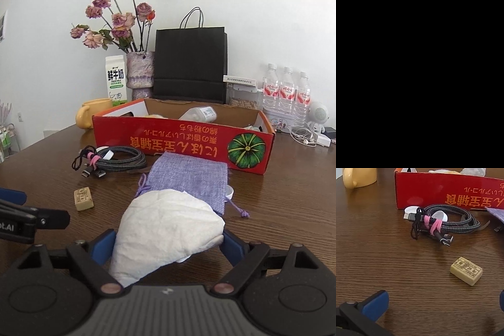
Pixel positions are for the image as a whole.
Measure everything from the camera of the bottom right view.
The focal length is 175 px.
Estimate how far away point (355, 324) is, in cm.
6.8
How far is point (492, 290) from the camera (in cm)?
18.2
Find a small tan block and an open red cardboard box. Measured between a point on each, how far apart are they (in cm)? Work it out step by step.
Small tan block: pixel (466, 271), depth ≈ 18.5 cm
Open red cardboard box: pixel (476, 195), depth ≈ 29.3 cm
Difference across the image ≈ 12.2 cm
Depth difference = 29.3 - 18.5 = 10.8 cm
Distance = √(difference across the image² + depth difference²) = √(12.2² + 10.8²) = 16.3 cm
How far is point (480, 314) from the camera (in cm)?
15.9
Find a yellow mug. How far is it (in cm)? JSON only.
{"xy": [359, 170], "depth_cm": 36.5}
